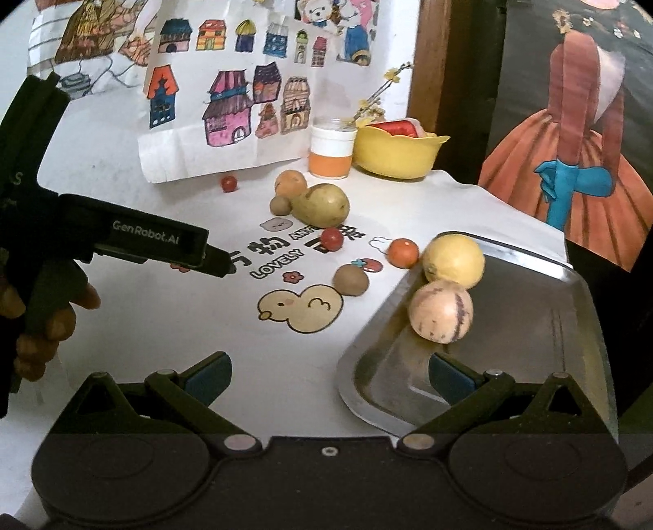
Any idea which is longer in real life, the brown round fruit at (350, 278) or the egg-shaped tan melon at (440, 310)? Answer: the egg-shaped tan melon
To get to the tray at (536, 326) in this view, which way must the brown round fruit at (350, 278) slide, left or right? Answer: right
Toward the brown round fruit at (350, 278), how far does the egg-shaped tan melon at (440, 310) need to go in each camera direction: left/right, up/down, forward/back? Answer: left by 5.9 cm, up by 2.2 cm and forward by 5.1 cm
